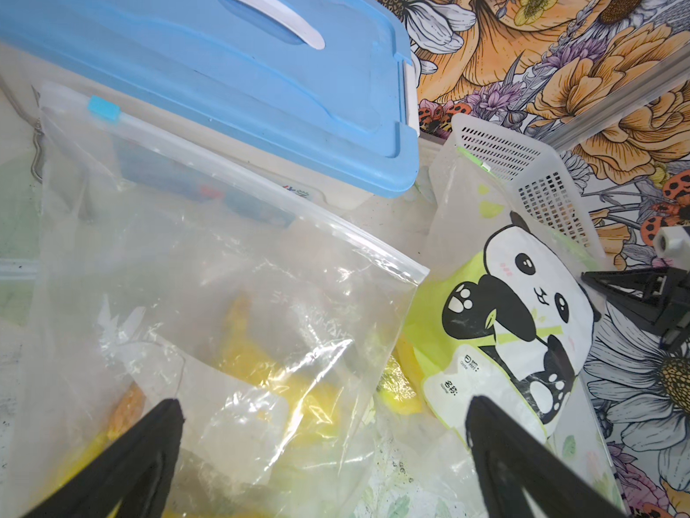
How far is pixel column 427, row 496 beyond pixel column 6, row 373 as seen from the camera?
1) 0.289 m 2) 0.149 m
2)
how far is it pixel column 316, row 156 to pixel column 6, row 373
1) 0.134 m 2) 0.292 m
2)
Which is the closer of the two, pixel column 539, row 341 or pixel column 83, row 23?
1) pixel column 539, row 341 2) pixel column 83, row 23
2)
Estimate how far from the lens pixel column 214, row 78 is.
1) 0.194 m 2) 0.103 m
1)
